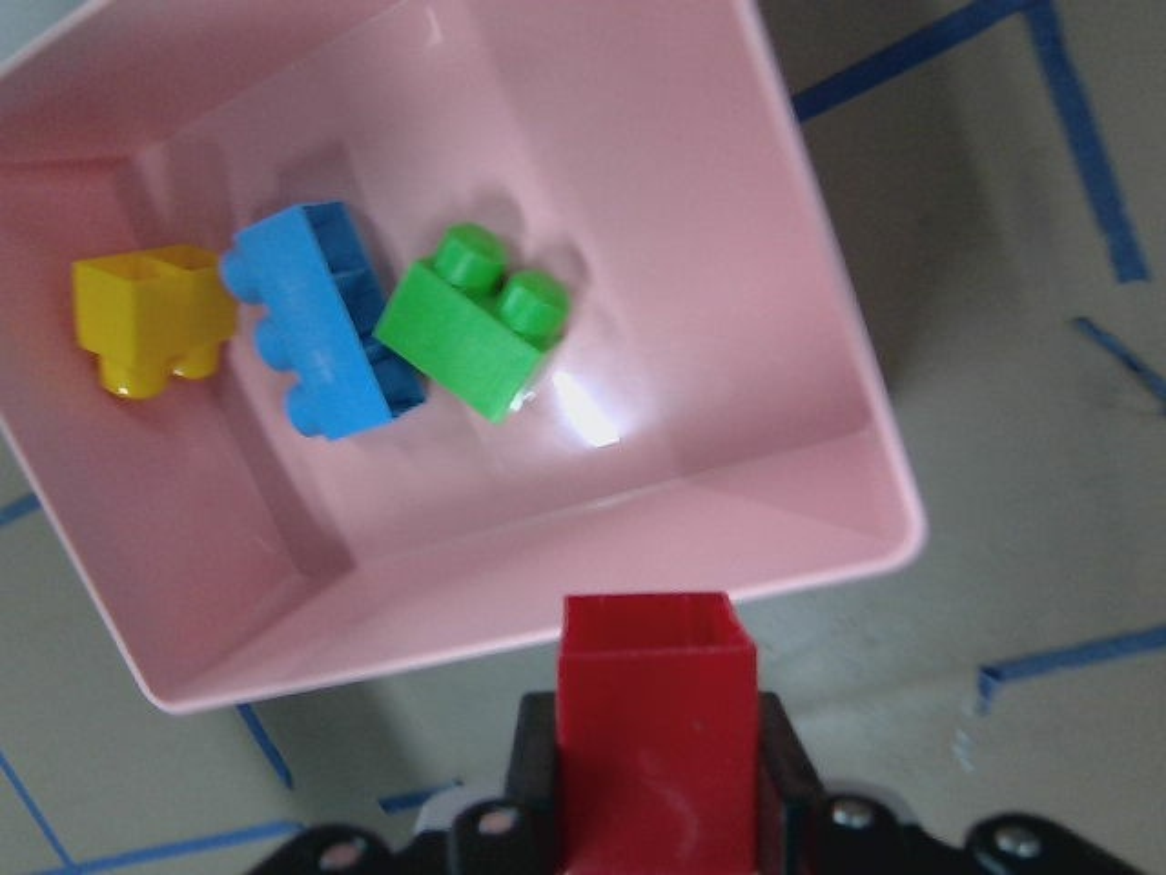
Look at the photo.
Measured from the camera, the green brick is 33.6 cm away.
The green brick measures 6.4 cm across.
